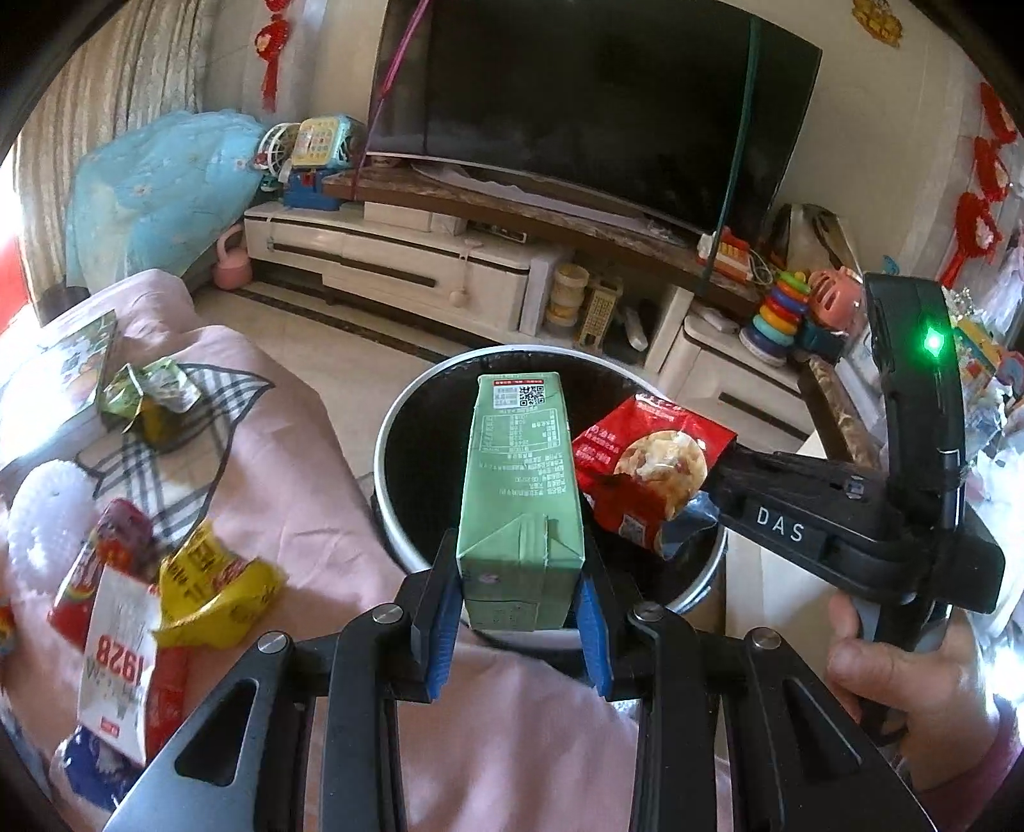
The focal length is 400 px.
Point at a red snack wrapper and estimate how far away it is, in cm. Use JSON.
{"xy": [645, 460], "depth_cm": 16.1}
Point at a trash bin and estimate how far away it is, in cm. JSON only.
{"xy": [424, 431], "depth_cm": 23.7}
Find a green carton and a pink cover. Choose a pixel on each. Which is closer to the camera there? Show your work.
Green carton: pixel (520, 524), depth: about 10.1 cm
Pink cover: pixel (517, 746), depth: about 12.5 cm
Depths: 10.1 < 12.5
Closer to the camera: green carton
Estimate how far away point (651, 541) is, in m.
0.157
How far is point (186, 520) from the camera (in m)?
0.162
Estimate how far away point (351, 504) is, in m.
0.195
